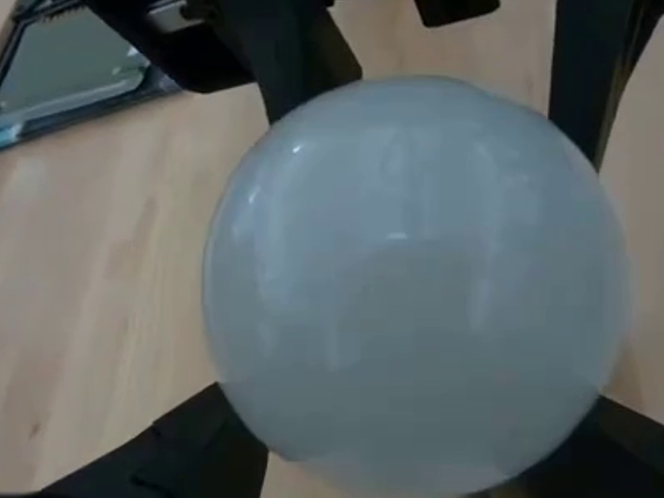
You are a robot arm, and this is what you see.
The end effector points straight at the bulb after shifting 0.0 cm to the right and 3.5 cm up.
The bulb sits 6.9 cm from the camera.
